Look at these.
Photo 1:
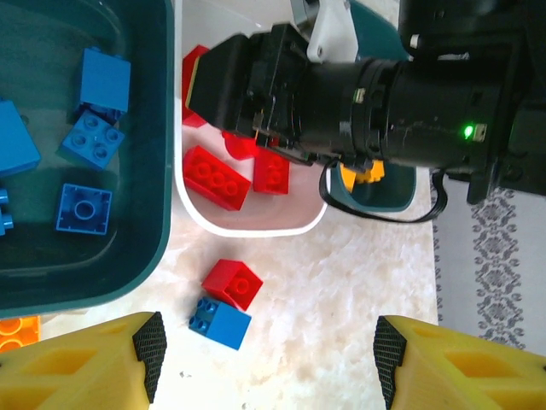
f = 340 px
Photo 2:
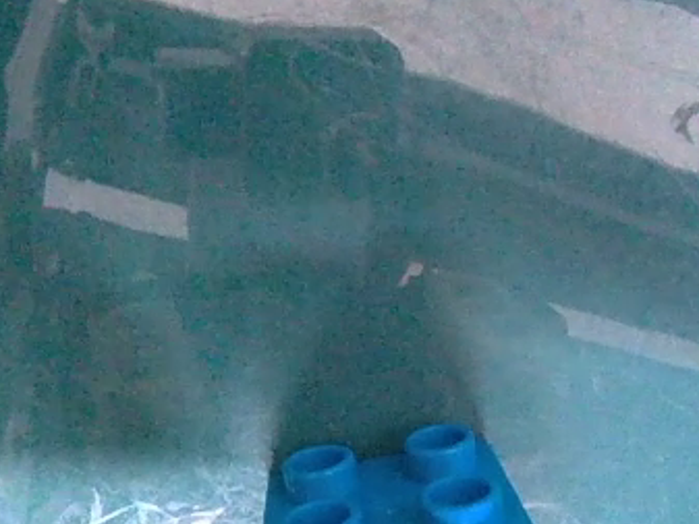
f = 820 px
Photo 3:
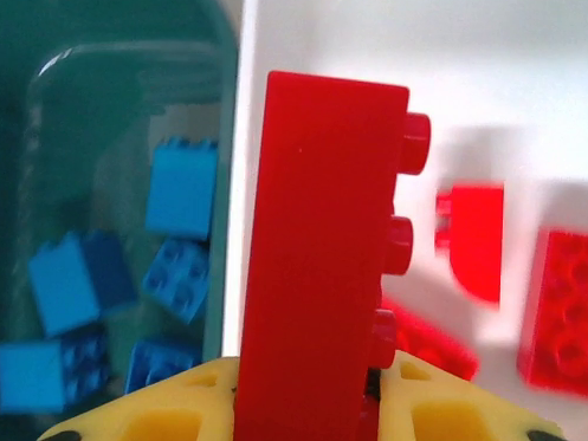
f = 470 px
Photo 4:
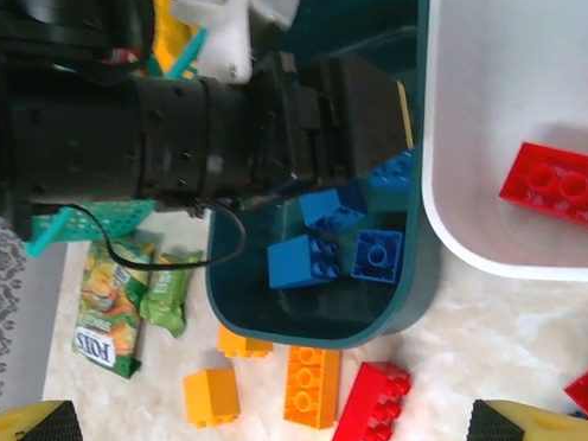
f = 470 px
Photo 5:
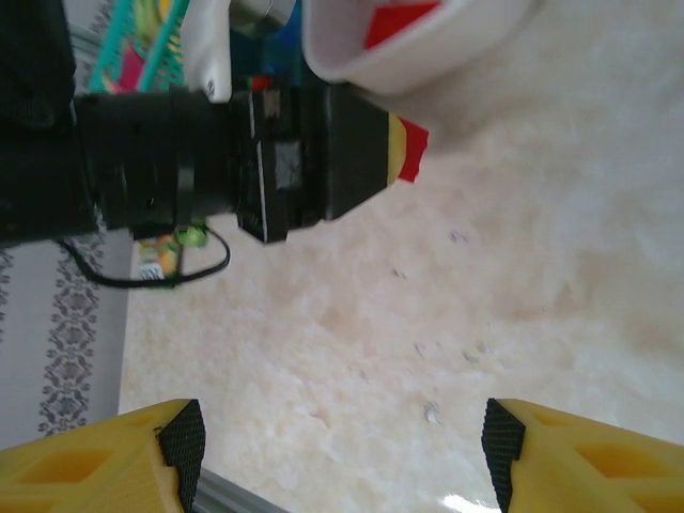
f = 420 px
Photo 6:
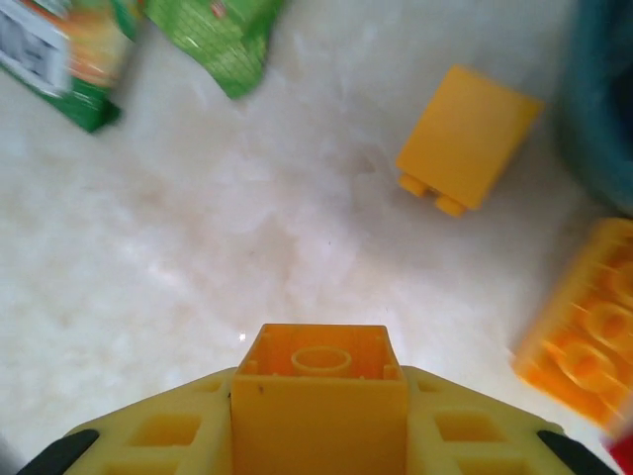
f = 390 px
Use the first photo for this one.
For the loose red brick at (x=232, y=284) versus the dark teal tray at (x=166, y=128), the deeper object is the loose red brick.
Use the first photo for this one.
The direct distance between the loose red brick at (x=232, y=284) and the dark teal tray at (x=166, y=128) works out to 140 mm.
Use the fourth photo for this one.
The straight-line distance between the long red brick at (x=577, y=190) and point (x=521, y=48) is 103 mm.
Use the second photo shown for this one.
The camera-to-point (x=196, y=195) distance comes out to 107 mm.
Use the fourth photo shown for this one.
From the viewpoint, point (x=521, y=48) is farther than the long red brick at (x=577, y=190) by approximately 53 mm.
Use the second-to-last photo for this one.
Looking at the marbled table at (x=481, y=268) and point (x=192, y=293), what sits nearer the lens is the marbled table at (x=481, y=268).
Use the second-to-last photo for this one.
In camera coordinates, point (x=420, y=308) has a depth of 286 mm.
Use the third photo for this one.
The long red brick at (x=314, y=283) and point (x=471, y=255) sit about 138 mm from each other.
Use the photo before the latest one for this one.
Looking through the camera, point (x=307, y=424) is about 356 mm away.
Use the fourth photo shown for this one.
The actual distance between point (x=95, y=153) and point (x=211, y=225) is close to 171 mm.
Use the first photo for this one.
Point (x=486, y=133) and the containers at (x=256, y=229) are 183 mm apart.
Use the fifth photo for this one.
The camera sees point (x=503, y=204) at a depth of 252 mm.
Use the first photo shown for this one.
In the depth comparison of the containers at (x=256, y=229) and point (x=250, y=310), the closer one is the containers at (x=256, y=229).
